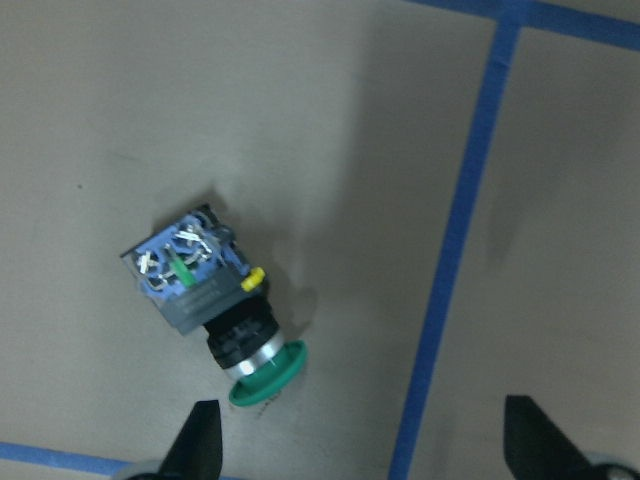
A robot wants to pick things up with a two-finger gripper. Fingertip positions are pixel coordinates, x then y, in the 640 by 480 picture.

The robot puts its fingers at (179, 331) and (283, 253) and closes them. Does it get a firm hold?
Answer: Yes

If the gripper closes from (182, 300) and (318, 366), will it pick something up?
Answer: No

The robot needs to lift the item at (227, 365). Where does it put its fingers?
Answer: [[162, 348], [299, 228]]

